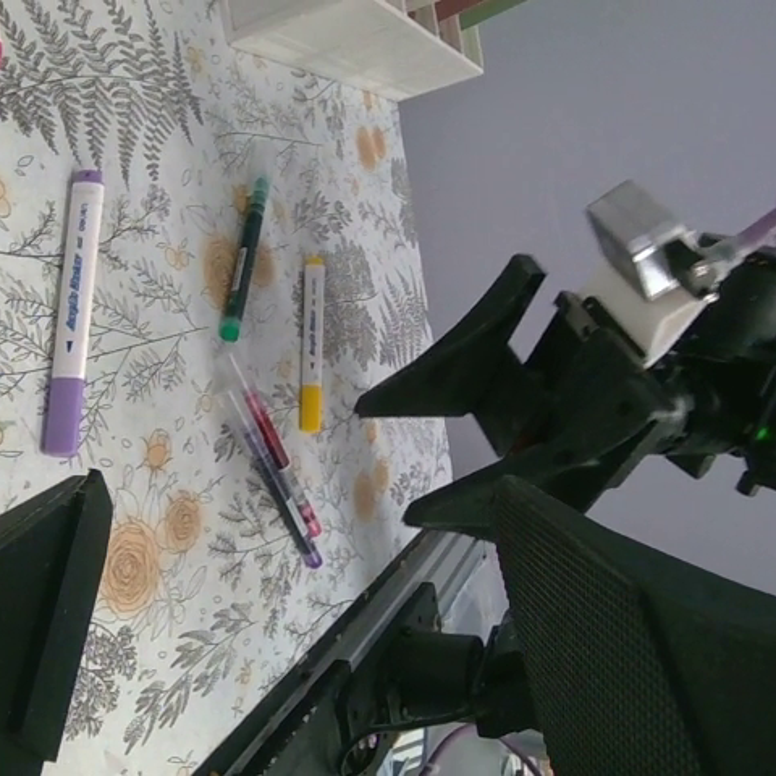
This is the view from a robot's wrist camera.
The lateral correction needed for the purple-capped marker at [86, 189] is to the left.
The lateral correction needed for the green pen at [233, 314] is to the left.
From the viewpoint of this photo, the purple-capped marker at [86, 189] is 29.2 centimetres away.
